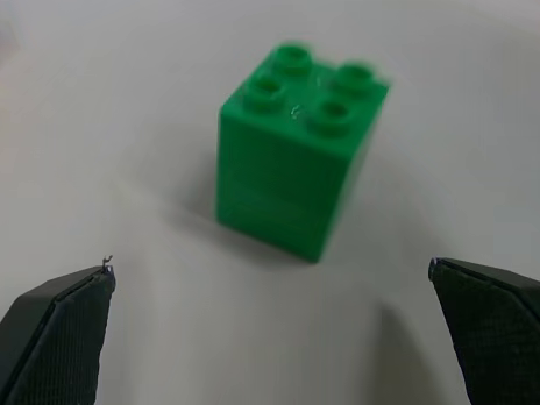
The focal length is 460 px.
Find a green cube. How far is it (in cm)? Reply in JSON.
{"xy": [296, 125], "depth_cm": 9.8}
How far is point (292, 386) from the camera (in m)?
0.101
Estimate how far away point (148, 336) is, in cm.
10.6
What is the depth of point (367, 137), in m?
0.102
